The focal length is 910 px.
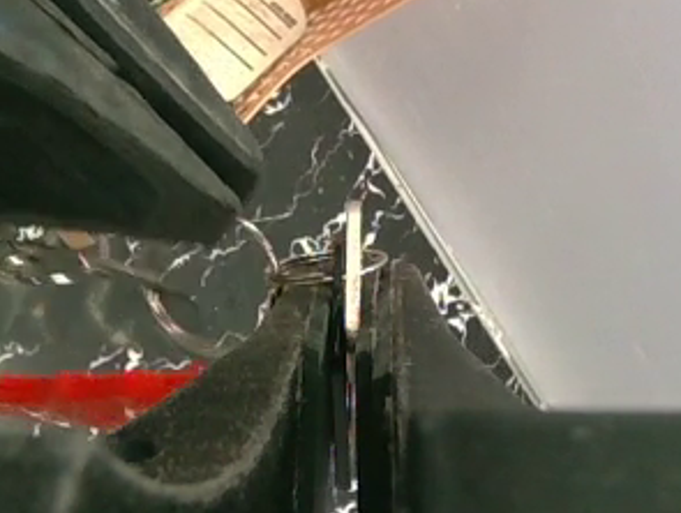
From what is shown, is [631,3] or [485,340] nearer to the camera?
[631,3]

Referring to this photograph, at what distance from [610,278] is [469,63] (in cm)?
23.2

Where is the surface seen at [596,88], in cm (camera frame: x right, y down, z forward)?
(20.4, -13.3, 70.1)

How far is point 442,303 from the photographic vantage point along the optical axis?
0.827 metres

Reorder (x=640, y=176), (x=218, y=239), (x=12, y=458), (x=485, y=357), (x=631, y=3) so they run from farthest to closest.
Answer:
(x=485, y=357)
(x=640, y=176)
(x=631, y=3)
(x=218, y=239)
(x=12, y=458)

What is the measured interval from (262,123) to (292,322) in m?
0.610

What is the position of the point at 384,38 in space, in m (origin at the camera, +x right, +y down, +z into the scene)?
(0.038, -0.187, 0.765)

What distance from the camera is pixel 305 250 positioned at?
71.6 cm

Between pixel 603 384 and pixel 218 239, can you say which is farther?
pixel 603 384

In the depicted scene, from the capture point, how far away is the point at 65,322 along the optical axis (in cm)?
56.1

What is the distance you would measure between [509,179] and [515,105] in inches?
2.91

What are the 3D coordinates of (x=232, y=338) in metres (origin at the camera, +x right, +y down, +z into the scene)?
(-0.074, 0.056, 0.647)

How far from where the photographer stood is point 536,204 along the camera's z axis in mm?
793

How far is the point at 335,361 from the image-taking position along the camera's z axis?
0.123 meters

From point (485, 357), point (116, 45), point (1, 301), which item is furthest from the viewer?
point (485, 357)

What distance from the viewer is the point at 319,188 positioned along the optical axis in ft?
2.426

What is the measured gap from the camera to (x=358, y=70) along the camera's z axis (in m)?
0.791

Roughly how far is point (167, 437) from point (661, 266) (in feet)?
2.462

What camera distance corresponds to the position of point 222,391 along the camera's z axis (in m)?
0.090

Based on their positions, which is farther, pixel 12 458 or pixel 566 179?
pixel 566 179

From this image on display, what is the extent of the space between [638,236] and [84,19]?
71.6 cm

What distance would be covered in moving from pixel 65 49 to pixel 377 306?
0.164 ft

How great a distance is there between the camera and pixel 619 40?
0.669 meters
